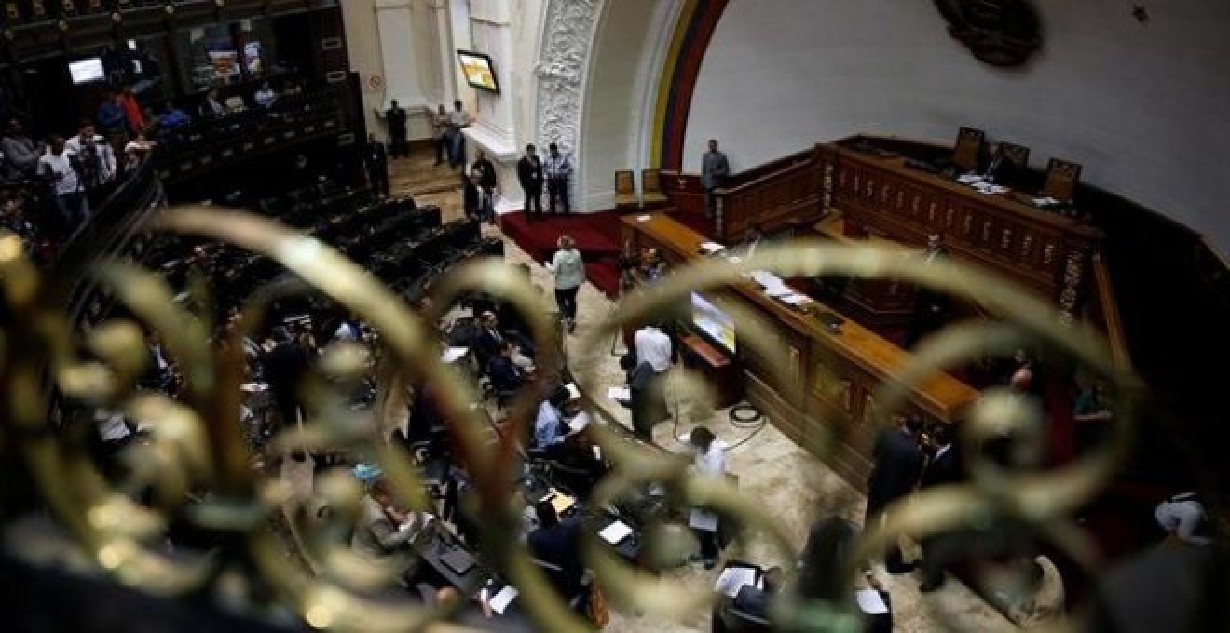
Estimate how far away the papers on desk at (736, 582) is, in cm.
591.4
